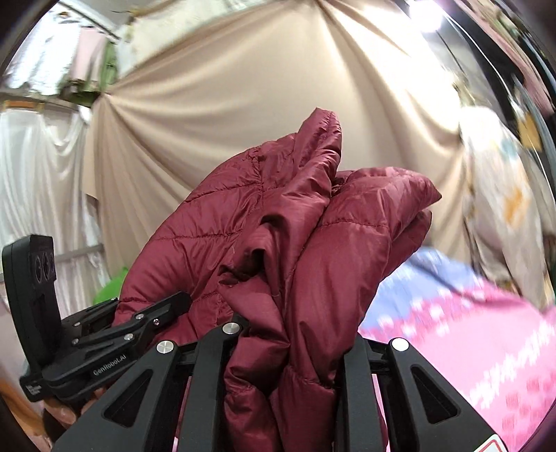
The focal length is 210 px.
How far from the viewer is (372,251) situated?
0.080m

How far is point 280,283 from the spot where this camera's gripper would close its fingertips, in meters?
0.044

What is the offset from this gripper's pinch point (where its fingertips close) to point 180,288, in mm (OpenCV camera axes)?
(-86, 11, 38)

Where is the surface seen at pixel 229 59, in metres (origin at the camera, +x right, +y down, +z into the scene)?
(-0.167, -0.586, 0.542)

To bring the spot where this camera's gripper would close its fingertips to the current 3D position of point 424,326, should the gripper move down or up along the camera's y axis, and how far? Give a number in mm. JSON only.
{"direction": "down", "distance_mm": 183}

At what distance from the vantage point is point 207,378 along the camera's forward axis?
55 mm

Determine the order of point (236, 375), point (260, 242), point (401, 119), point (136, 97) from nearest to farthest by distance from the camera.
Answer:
point (236, 375), point (260, 242), point (401, 119), point (136, 97)

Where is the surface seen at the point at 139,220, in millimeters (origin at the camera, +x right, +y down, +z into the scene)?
(-581, -52, 761)

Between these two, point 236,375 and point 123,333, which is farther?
point 123,333

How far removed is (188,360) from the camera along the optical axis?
0.067m

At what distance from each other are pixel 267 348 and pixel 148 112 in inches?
34.50

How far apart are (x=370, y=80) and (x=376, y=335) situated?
75.2 cm

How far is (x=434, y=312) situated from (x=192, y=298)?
20.97 inches

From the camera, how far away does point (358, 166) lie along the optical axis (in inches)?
24.06

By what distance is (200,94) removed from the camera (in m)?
0.578

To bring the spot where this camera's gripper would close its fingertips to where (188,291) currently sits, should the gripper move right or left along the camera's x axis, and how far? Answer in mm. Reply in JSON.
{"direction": "left", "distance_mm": 80}

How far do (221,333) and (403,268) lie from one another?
25.77 inches

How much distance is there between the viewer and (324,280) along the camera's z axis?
0.257 feet

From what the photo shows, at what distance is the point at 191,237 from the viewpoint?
0.167 m

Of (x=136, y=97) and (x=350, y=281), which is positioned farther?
(x=136, y=97)

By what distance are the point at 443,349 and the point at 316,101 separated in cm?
73.2

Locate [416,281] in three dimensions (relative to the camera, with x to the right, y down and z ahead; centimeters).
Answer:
(39.3, 13.8, 51.5)

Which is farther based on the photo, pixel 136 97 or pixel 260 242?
pixel 136 97

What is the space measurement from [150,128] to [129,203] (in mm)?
329

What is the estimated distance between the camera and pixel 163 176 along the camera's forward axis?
67.6 cm

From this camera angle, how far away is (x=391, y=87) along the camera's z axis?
1.641 ft

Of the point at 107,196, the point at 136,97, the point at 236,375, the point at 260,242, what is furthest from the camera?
the point at 107,196
